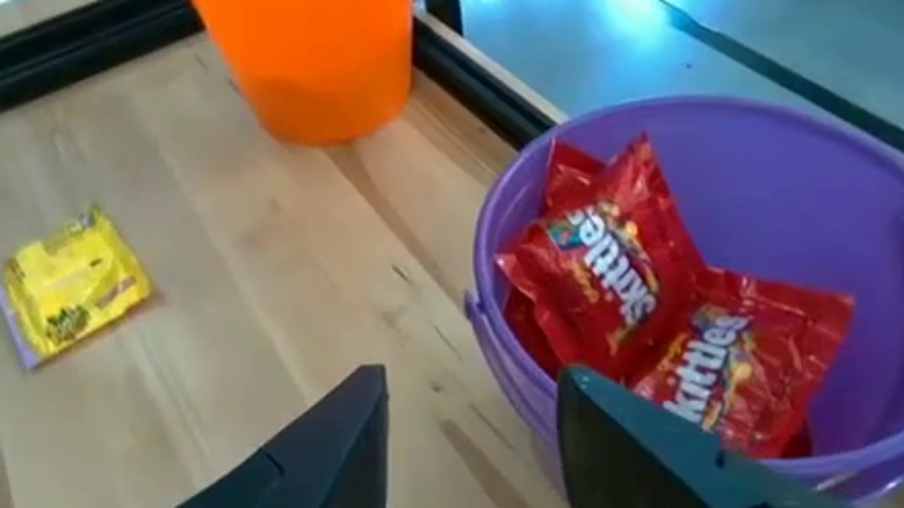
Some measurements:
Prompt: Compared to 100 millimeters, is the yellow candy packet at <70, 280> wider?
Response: nope

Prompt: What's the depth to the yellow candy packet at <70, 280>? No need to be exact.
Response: Roughly 37 centimeters.

